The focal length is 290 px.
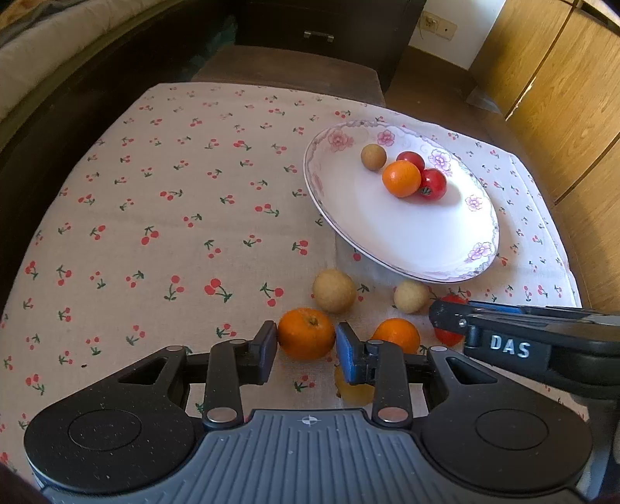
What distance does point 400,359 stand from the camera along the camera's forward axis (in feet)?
0.291

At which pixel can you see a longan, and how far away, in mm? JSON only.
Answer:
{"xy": [373, 156], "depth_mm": 252}

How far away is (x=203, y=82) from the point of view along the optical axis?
316 millimetres

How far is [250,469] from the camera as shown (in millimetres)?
45

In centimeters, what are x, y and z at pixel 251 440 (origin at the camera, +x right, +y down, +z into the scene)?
(-1.2, 3.7, 5.3)

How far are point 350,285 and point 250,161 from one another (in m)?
0.152

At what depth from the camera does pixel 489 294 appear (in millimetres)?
230

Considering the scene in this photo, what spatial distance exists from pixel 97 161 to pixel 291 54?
0.356 metres

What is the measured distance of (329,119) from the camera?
31.3 centimetres

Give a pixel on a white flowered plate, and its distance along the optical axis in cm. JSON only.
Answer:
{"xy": [426, 248], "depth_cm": 23.3}

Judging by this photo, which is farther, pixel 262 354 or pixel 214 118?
pixel 214 118

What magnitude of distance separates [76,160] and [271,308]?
0.275 meters

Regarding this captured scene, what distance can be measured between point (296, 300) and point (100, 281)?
142 millimetres

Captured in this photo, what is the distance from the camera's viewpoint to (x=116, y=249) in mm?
181

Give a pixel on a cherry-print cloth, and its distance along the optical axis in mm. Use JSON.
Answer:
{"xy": [174, 217], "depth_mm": 205}

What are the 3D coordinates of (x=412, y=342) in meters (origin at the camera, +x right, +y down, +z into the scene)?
(0.063, 0.048, 0.167)

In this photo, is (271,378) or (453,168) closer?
(271,378)

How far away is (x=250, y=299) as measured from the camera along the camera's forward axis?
189mm

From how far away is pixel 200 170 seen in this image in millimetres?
234

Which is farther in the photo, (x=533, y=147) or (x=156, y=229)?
(x=533, y=147)
